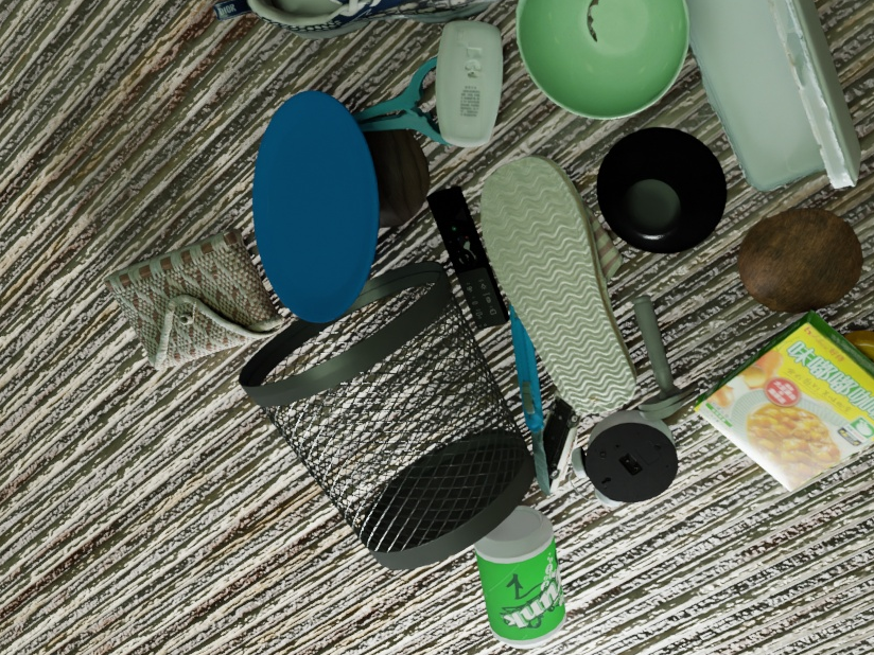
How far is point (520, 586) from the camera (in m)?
1.029
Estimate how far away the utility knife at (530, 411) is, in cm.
100.3
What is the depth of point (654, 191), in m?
0.867
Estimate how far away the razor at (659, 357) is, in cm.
94.8
